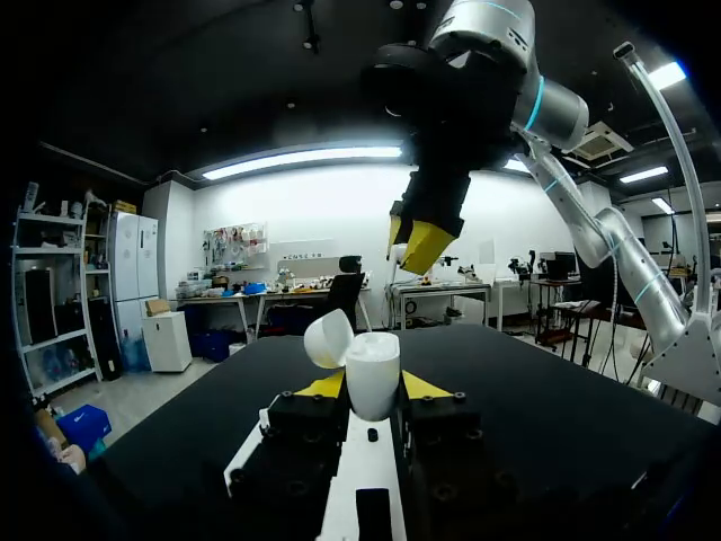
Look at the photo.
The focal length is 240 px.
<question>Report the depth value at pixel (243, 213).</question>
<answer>The depth of pixel (243, 213) is 2.99 m.</answer>
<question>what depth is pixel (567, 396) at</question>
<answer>Judging by eye, pixel (567, 396) is 0.23 m from the camera.</answer>
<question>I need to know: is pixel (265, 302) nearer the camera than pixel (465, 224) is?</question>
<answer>Yes</answer>
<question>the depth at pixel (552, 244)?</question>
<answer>Relative to the camera, pixel (552, 244) sits at a depth of 3.26 m.</answer>
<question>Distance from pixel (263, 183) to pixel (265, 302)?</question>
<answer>The segment joining pixel (265, 302) and pixel (263, 183) has a length of 1.77 m.</answer>
